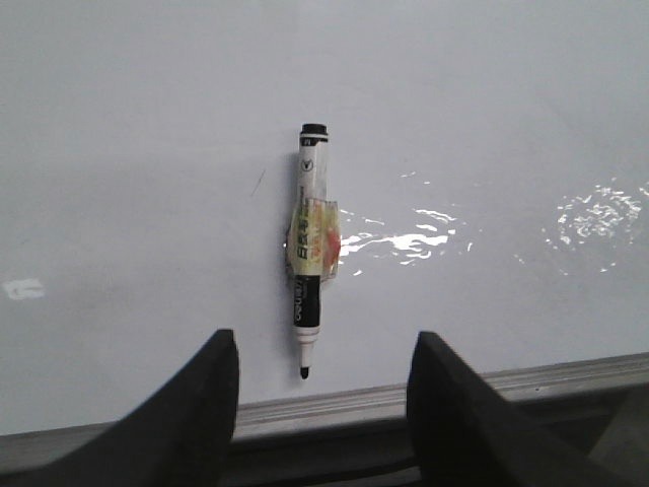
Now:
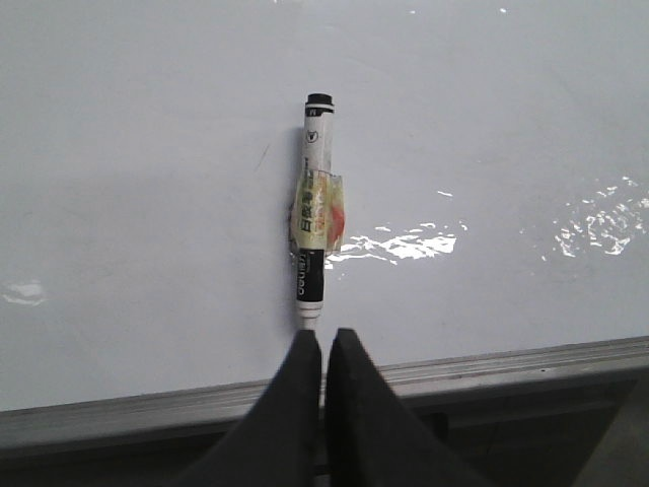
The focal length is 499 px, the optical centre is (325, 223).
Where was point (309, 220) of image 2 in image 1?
[305, 247]
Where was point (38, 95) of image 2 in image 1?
[35, 126]
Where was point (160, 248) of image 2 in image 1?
[158, 274]
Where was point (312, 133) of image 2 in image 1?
[307, 162]
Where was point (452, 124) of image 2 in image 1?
[446, 147]
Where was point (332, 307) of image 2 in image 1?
[327, 331]
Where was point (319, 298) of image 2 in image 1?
[316, 323]
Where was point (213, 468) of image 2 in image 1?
on the gripper
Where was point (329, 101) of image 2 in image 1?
[323, 131]
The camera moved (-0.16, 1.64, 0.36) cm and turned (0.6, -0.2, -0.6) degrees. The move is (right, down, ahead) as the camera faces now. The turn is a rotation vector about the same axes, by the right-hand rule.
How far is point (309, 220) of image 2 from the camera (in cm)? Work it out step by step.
In image 1: (305, 247)
Lens distortion: small
Without the rotation = (305, 247) rotated by (-0.6, 0.2, 0.6) degrees = (306, 252)
Parallax in y = 252 − 220 = 32 px
Pixels from centre = 252 − 223 = 29 px
Depth = (focal length × move down − pixels from centre × move ahead) / parallax = (499 × 1.64 − 29 × 0.36) / 32 = (818.36 − 10.44) / 32 = 807.92 / 32 = 25.2 cm
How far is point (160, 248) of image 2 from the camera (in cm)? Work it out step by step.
In image 1: (158, 274)
Lens distortion: small
Without the rotation = (158, 274) rotated by (-0.6, 0.2, 0.6) degrees = (159, 277)
Parallax in y = 277 − 248 = 29 px
Pixels from centre = 277 − 223 = 54 px
Depth = (focal length × move down − pixels from centre × move ahead) / parallax = (499 × 1.64 − 54 × 0.36) / 29 = (818.36 − 19.44) / 29 = 798.92 / 29 = 27.5 cm
